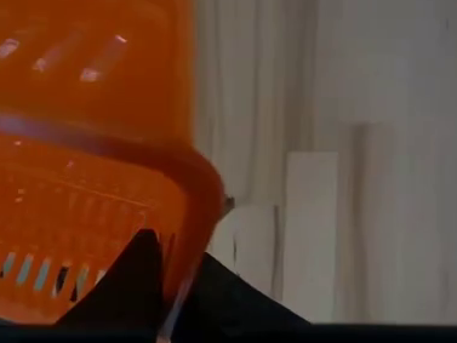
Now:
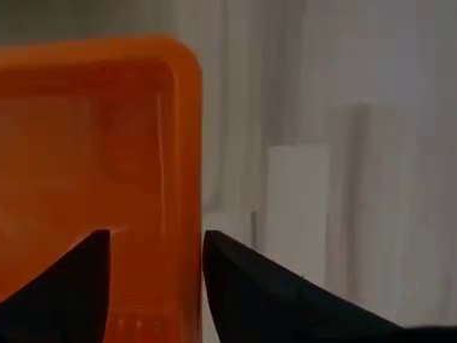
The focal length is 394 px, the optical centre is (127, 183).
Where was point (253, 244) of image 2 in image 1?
[276, 230]
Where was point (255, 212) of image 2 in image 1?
[278, 204]
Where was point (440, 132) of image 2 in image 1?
[431, 144]
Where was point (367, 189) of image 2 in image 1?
[371, 189]
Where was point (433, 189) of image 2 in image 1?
[428, 192]
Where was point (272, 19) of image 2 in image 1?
[293, 56]
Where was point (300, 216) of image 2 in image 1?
[314, 209]
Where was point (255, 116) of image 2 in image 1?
[279, 128]
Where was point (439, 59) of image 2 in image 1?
[426, 86]
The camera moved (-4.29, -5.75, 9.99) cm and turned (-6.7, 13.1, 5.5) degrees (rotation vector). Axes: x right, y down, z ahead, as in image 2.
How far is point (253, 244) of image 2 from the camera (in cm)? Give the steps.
In image 1: (276, 230)
Lens distortion: small
Corrected for the turn = (276, 230) rotated by (6.7, -13.1, -5.5) degrees = (181, 173)
Disparity in x = 181 − 253 = -72 px
Pixels from centre = 181 − 127 = 54 px
Depth = (focal length × move right − pixels from centre × move ahead) / disparity = (394 × (-4.29) − 54 × 9.99) / (-72) = (-1690.26 − 539.46) / (-72) = -2229.72 / (-72) = 31.0 cm
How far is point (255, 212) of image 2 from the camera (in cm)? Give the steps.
In image 1: (278, 204)
Lens distortion: small
Corrected for the turn = (278, 204) rotated by (6.7, -13.1, -5.5) degrees = (181, 148)
Disparity in x = 181 − 255 = -74 px
Pixels from centre = 181 − 127 = 54 px
Depth = (focal length × move right − pixels from centre × move ahead) / disparity = (394 × (-4.29) − 54 × 9.99) / (-74) = (-1690.26 − 539.46) / (-74) = -2229.72 / (-74) = 30.1 cm
